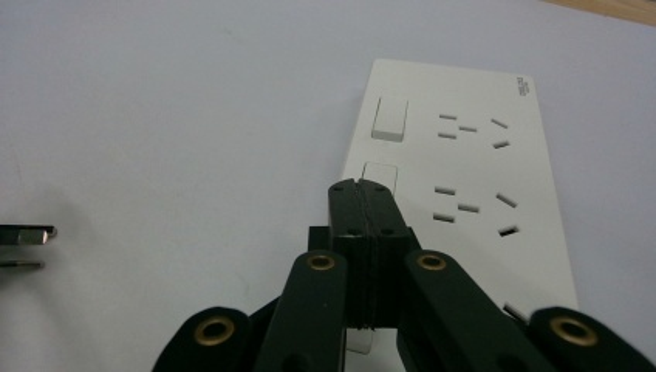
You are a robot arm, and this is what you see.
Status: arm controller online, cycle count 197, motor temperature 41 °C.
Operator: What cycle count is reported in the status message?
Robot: The reported cycle count is 197.
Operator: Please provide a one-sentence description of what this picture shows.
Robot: The picture shows a robotic gripper positioned over a power strip with switches and sockets, which rests on a pale surface, while part of another object is visible at the left edge.
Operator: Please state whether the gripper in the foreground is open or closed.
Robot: The gripper is closed.
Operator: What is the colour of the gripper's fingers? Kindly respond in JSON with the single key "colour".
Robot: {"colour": "black"}
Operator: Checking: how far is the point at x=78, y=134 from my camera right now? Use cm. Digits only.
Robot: 19.3
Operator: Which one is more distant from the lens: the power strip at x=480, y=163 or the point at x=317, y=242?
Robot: power strip at x=480, y=163
